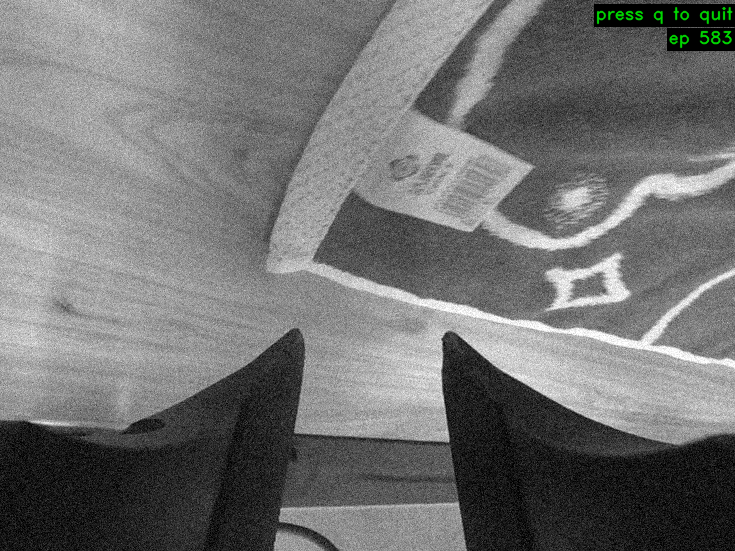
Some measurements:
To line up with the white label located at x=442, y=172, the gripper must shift right.
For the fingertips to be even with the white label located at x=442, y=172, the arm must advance three centimetres.
